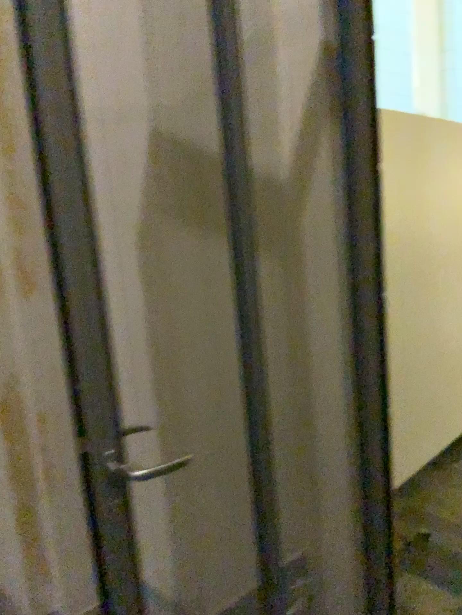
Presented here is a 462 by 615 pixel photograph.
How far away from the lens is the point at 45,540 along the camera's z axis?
155 cm

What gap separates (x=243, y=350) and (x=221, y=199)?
0.47 metres

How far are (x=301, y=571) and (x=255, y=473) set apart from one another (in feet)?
2.38

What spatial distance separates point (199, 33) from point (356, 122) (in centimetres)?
47

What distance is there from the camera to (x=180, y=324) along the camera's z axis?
139cm

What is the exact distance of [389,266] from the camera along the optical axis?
252 centimetres

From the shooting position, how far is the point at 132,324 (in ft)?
4.86

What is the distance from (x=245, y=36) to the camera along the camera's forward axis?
1.47 m

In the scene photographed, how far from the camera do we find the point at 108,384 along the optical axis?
1.04 meters

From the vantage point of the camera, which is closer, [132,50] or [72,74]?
[72,74]

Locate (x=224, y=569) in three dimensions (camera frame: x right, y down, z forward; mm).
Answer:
(-25, 797, 1564)

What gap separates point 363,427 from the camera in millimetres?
1471

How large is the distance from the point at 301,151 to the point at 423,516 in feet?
6.31

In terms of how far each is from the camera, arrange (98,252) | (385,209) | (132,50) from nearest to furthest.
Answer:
(132,50) → (98,252) → (385,209)

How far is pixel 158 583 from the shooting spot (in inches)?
62.9

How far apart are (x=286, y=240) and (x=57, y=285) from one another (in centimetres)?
79

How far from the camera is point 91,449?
3.44 ft

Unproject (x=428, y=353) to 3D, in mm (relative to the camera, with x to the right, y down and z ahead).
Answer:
(985, 238, 2600)

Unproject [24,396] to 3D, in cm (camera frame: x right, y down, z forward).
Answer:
(-59, 26, 148)

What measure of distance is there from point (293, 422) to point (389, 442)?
44.6 inches

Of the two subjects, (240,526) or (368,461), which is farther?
(240,526)

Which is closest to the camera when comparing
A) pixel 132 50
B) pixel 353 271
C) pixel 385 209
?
pixel 132 50
